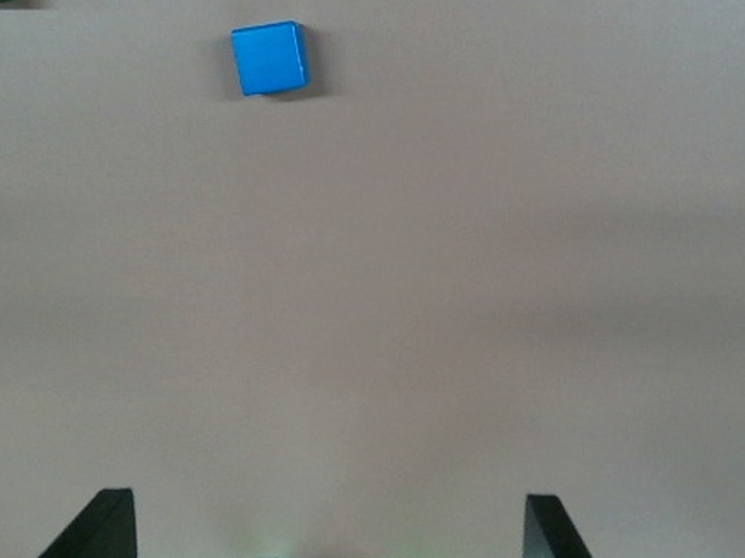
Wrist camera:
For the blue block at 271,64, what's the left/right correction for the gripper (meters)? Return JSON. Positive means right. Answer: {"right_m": -0.070}
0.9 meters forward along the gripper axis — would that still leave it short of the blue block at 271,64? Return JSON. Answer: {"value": false}
